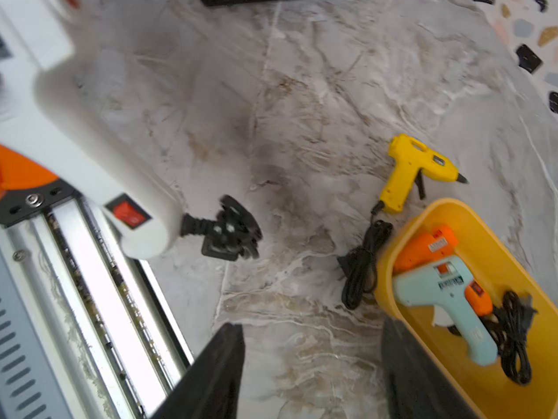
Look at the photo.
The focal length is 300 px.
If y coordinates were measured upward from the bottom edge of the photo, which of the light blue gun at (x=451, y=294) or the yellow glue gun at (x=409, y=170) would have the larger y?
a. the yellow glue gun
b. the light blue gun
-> a
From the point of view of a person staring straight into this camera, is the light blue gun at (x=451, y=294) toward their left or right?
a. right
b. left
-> b
